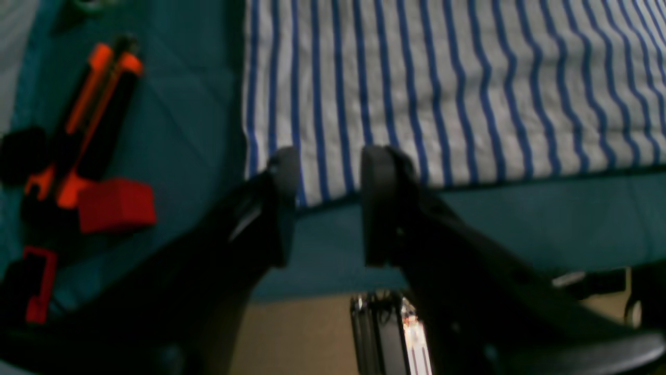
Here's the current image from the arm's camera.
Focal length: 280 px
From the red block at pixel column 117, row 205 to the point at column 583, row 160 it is 32 cm.
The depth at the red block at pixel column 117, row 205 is 19 cm.
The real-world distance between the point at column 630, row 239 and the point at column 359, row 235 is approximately 19 cm.
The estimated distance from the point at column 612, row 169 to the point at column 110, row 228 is 36 cm.
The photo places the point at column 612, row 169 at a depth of 20 cm.
